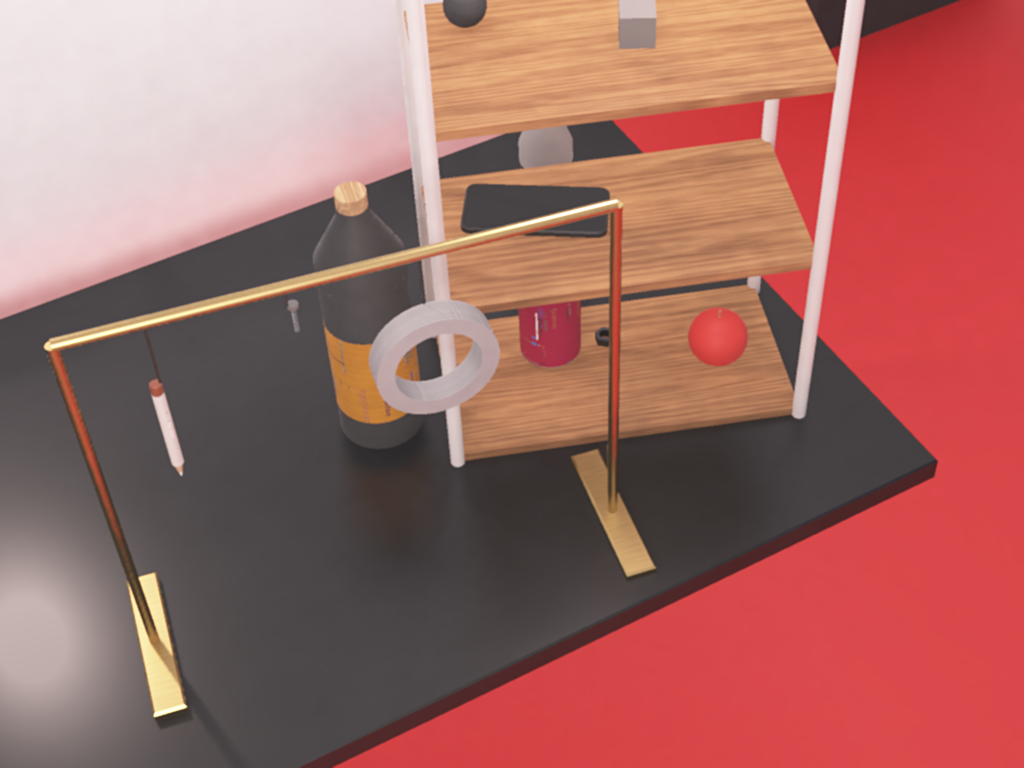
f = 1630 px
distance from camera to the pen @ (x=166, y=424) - 1.3 meters
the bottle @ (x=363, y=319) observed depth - 1.6 meters
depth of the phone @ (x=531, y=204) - 1.6 meters
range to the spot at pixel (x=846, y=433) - 1.7 meters
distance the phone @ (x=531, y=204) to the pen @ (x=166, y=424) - 0.5 meters
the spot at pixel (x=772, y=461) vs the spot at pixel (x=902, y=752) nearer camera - The spot at pixel (x=772, y=461)
